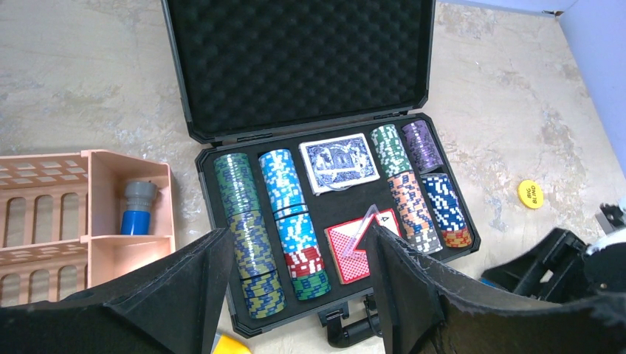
What's the range from the camera to the point at (207, 198)? Use a full sentence.
The photo places the point at (207, 198) at a depth of 13.5 inches.
how far apart the point at (403, 102) and the point at (207, 198)
Use a full sentence.
Between the point at (403, 102) and the point at (207, 198), the distance is 12.1 inches.
Judging by depth only, is the point at (357, 201) nearer to the viewer than the point at (612, 166)? True or false?
True
Work out how far the point at (604, 85) is from the camera's viewpoint. Use a full sentence.
The point at (604, 85) appears at a camera distance of 26.9 inches.
What's the camera's distance to the point at (565, 238)? Use a full sentence.
From the lens, the point at (565, 238) is about 14.1 inches away.
Depth reading at the point at (500, 216)? Use a full sentence.
Relative to the camera, the point at (500, 216) sits at a depth of 20.2 inches.
